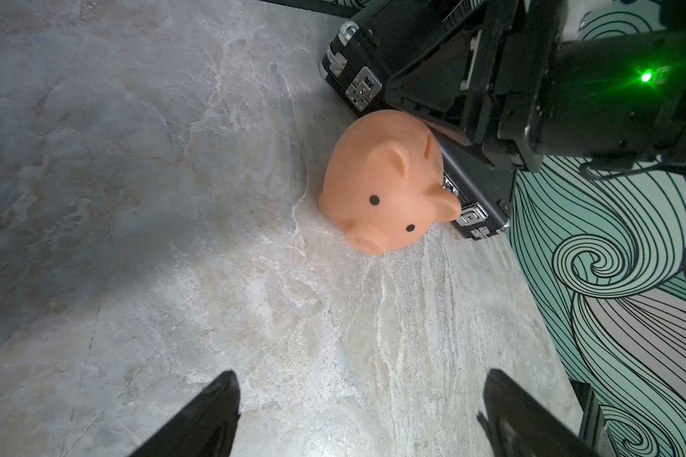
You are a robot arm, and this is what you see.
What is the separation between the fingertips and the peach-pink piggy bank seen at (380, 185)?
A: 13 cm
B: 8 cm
A
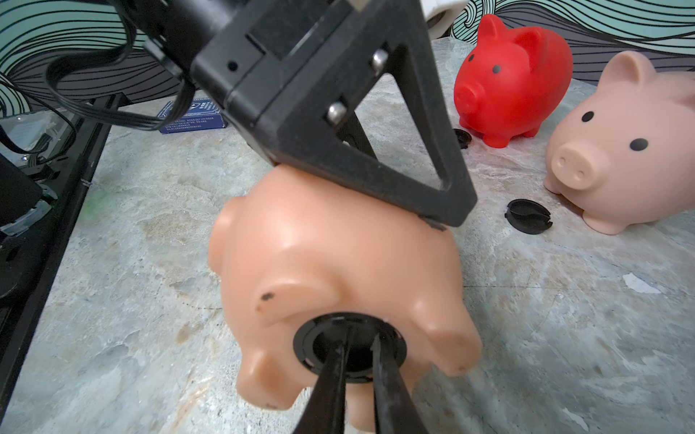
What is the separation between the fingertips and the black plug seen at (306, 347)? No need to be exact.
2 cm.
